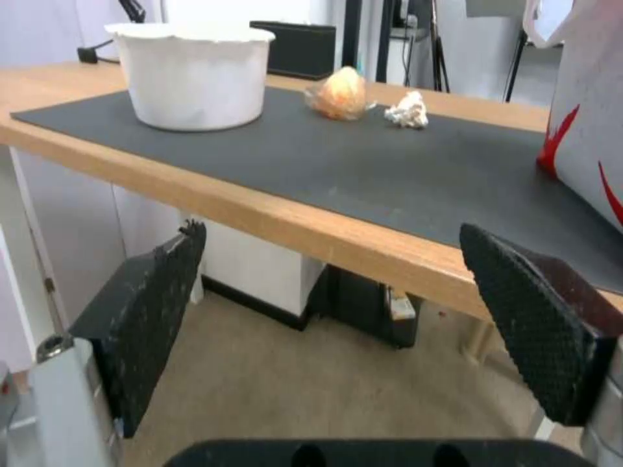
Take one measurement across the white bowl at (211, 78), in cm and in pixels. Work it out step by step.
True size ≈ 18.4 cm
Edge pixels: (125, 75), (265, 80)
Size in pixels = sqrt((265 - 125)^2 + (80 - 75)^2) = 140 px
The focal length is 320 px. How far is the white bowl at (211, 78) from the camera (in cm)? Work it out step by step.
Distance = focal length * true size / size in pixels = 320 * 18.4 / 140 = 42.1 cm
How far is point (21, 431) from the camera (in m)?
0.062
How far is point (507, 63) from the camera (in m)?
2.512
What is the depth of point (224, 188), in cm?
31.9
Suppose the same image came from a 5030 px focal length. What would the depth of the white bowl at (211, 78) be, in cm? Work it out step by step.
Distance = focal length * true size / size in pixels = 5030 * 18.4 / 140 = 661.1 cm
